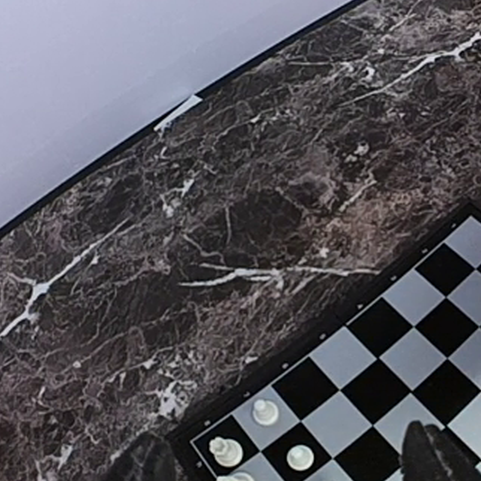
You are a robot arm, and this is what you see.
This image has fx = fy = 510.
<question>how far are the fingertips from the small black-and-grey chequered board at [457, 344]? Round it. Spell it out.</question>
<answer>twenty-five centimetres</answer>
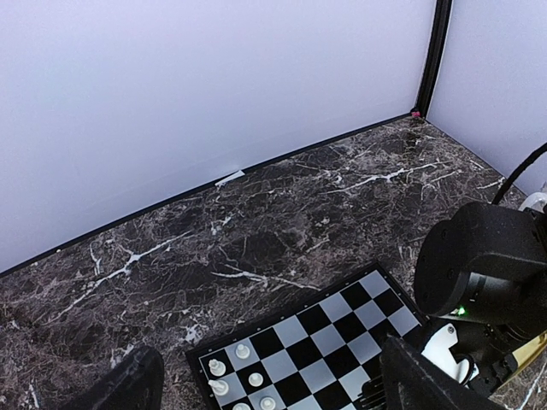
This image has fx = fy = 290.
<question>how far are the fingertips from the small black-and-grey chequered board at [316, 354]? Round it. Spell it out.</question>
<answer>twenty-five centimetres</answer>
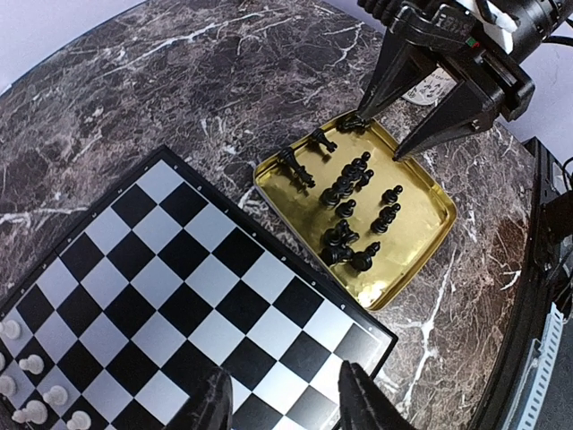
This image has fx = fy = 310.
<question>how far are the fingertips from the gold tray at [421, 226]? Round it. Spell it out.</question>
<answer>twenty-seven centimetres</answer>
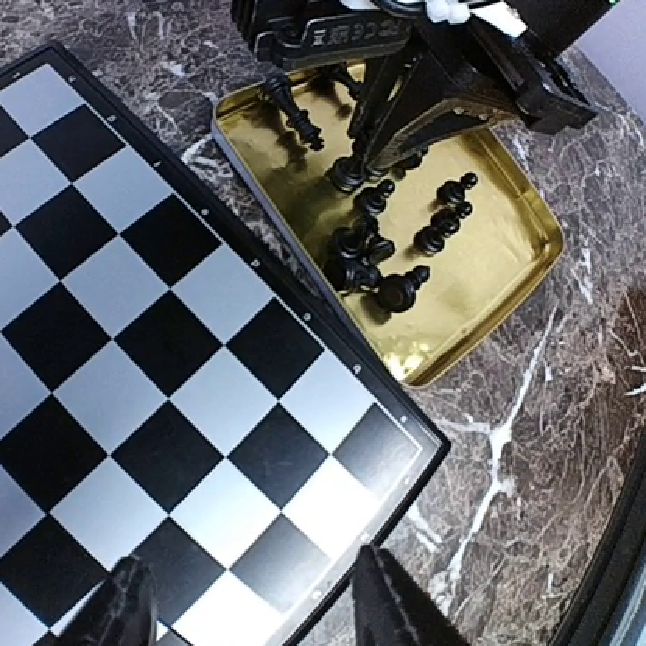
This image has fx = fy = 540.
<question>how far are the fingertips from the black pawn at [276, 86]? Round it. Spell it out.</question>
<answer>twenty-four centimetres</answer>
